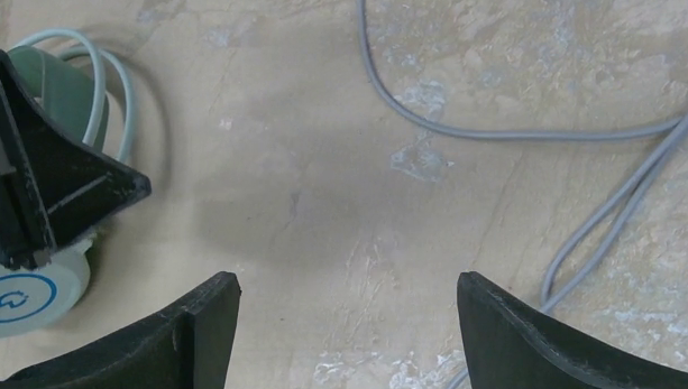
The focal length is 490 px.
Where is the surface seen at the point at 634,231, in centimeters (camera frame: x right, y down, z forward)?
(14.3, 1.8, 23.4)

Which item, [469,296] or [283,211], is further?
[283,211]

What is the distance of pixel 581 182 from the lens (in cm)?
24.7

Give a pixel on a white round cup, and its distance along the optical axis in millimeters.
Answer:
(7, 297), 319 millimeters

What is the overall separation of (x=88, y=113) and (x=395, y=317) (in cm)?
26.0

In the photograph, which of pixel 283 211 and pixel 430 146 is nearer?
pixel 430 146

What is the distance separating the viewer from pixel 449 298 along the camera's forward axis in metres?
0.265

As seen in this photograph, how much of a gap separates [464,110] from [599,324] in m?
0.133

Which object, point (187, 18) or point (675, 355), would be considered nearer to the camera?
point (675, 355)

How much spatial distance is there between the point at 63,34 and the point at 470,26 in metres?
0.322

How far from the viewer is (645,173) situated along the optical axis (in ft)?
0.769

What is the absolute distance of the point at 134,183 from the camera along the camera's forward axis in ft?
0.975

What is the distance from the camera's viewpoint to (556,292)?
245 millimetres

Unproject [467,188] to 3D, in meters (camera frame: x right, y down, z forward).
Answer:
(0.068, -0.003, 0.269)

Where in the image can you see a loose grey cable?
(541,135)

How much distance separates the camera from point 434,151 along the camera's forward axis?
280 mm

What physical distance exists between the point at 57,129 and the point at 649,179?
0.289 m

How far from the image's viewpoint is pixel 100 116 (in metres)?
0.357

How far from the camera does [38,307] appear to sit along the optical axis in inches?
13.39
